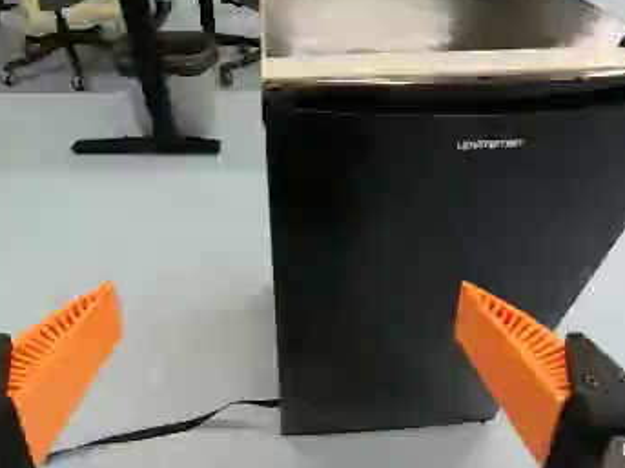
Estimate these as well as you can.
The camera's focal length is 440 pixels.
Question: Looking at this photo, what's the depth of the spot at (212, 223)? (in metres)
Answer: Approximately 1.381 metres

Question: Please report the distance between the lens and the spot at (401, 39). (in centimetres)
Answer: Approximately 49.7 centimetres

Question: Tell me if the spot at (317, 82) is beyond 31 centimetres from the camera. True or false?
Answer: True

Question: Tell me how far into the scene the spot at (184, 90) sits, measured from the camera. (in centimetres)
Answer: Approximately 149.6 centimetres

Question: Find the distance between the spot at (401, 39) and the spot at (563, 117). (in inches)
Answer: Approximately 7.6 inches

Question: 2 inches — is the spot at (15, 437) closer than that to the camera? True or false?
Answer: False

